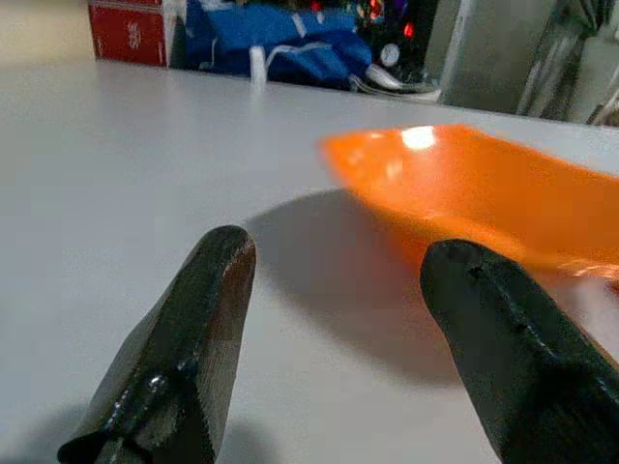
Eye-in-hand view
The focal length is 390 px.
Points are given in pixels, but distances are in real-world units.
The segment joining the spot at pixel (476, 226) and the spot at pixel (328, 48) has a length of 614 millimeters.
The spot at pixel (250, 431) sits 141 millimeters from the camera.
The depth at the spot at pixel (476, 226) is 267 millimeters.
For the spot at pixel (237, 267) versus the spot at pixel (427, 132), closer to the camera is the spot at pixel (237, 267).
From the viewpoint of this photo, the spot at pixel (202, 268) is 76 millimeters away.
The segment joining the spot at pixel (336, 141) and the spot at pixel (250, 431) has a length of 180 millimeters.
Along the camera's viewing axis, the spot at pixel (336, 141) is 259 millimeters out.
